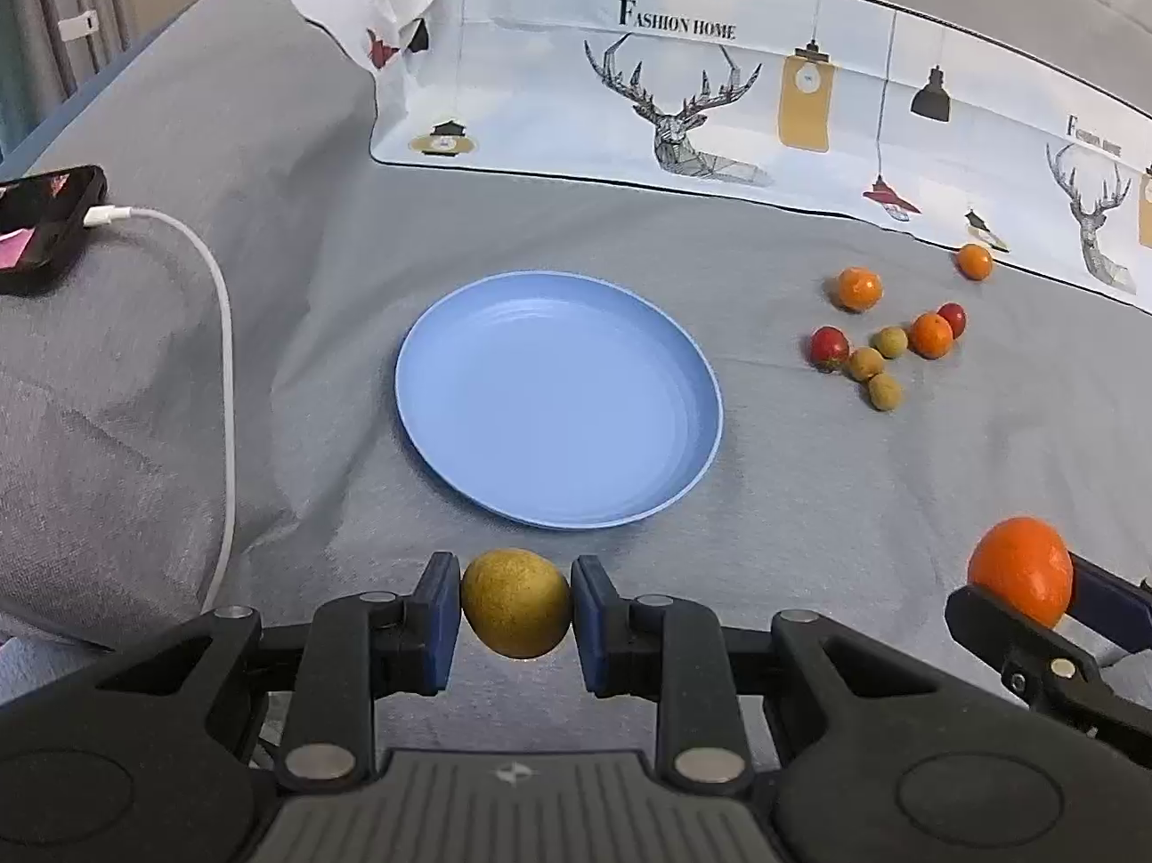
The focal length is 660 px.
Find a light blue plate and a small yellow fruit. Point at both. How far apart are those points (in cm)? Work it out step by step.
Light blue plate: pixel (555, 399), depth ~ 40.4 cm
Small yellow fruit: pixel (866, 363), depth ~ 43.8 cm
Offset across the image ~ 23.5 cm
Depth offset = 43.8 - 40.4 = 3.4 cm
Straight-line distance = sqrt(offset across the image**2 + depth offset**2) = sqrt(23.5**2 + 3.4**2) = 23.7 cm
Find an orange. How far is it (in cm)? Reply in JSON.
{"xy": [1019, 560], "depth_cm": 14.1}
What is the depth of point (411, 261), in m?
0.476
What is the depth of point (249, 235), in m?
0.335
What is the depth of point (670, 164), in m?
0.601
